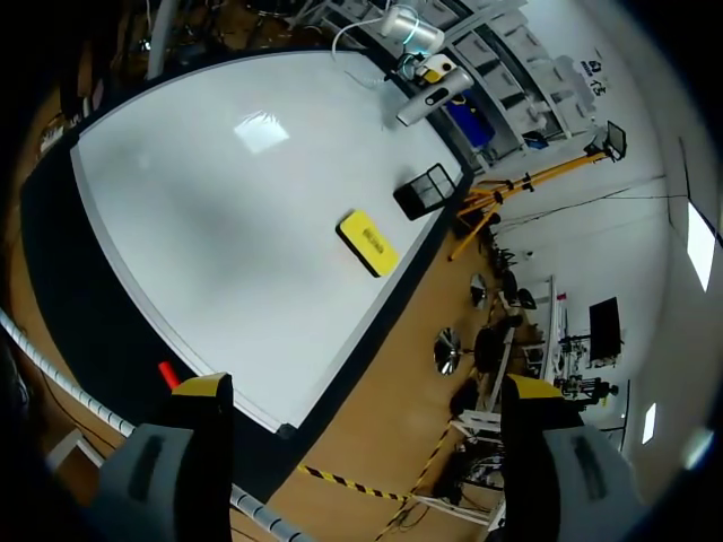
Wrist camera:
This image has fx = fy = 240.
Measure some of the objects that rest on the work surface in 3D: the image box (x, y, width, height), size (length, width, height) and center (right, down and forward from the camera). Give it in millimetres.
1. yellow whiteboard eraser: [337, 210, 62, 67]; [110, 56, 27]; [8, -40, 381] mm

